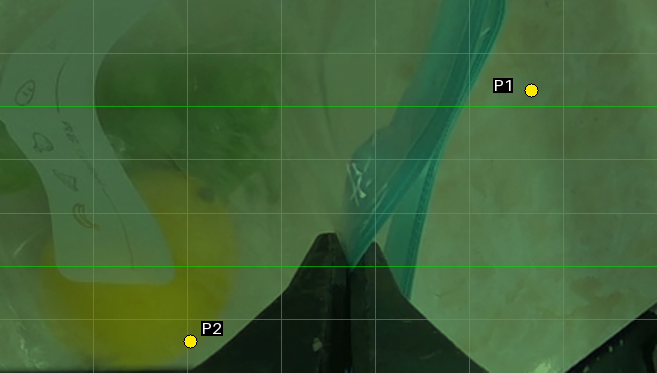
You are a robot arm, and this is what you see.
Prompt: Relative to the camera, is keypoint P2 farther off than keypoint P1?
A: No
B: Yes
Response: A

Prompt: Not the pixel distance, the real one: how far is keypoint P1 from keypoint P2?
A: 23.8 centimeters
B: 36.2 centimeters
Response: A

